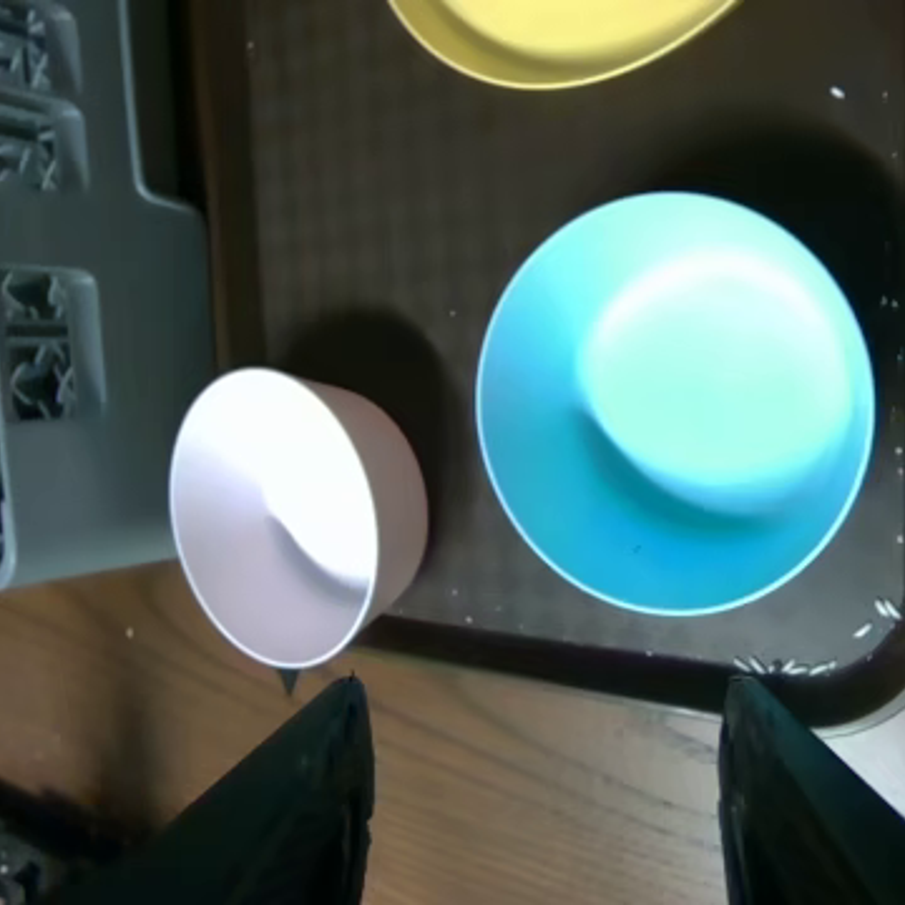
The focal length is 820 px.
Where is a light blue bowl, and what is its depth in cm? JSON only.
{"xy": [674, 378], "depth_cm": 26.9}
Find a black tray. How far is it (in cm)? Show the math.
Pixel: (428, 167)
Edges: (604, 84), (604, 690)
Size in pixels = 690 − 84 = 606 px
Real size ≈ 21.4 cm
Depth = focal length × real size / size in pixels = 820 × 21.4 / 606 = 29.0 cm
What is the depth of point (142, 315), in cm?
36.9
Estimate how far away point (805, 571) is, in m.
0.260
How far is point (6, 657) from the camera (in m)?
0.545
